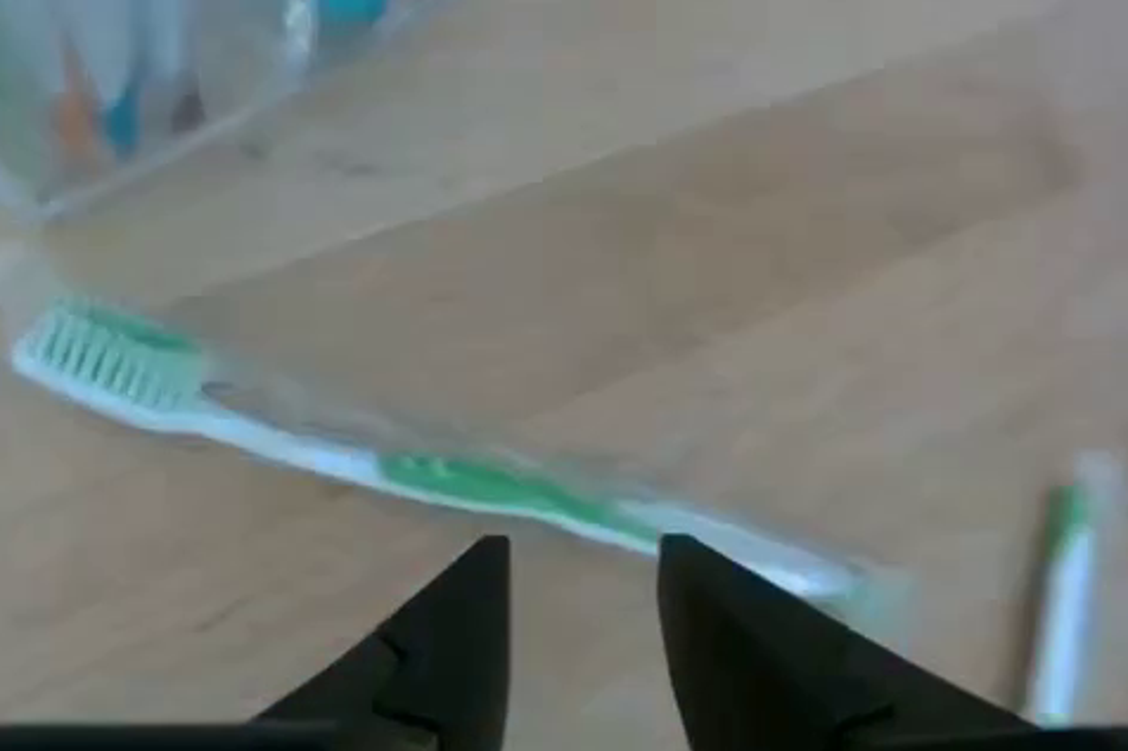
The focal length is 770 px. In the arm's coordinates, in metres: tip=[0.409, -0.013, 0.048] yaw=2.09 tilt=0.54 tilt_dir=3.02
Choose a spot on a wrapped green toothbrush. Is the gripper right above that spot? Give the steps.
Wrapped green toothbrush: at (389, 458)
Where the gripper would land: (478, 540)
Offset right in the picture ≈ -0.018 m
Offset up in the picture ≈ 0.016 m
Picture right, in the arm's axes = (cos(yaw), sin(yaw)) = (cos(2.09), sin(2.09)) = (-0.496, 0.868)
Picture up, in the arm's axes = (-sin(yaw), cos(yaw)) = (-0.868, -0.496)
Move = offset right × picture right + offset up × picture up = -0.018 × (-0.496, 0.868) + 0.016 × (-0.868, -0.496) = (-0.005, -0.024) m
Goal = tip + move = (0.409, -0.013) + (-0.005, -0.024) = (0.404, -0.037) m
Length of the move = √((-0.005)² + (-0.024)²) = 0.025 m
Lined up (within 0.02 m)? 0.025 ≥ 0.02, so no
